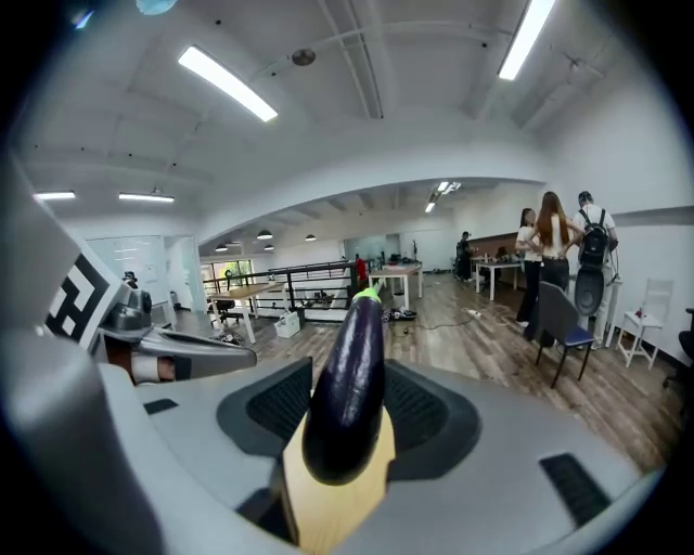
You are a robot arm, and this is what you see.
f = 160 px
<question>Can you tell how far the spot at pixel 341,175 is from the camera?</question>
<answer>2397 millimetres</answer>
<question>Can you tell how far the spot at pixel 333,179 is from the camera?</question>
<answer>2440 millimetres</answer>
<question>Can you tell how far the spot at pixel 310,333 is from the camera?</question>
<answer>2435 millimetres</answer>
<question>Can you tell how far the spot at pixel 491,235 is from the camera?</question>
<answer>3968 millimetres</answer>
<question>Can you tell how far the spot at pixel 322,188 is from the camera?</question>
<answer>2504 millimetres</answer>
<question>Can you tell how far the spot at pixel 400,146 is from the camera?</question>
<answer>2082 millimetres</answer>
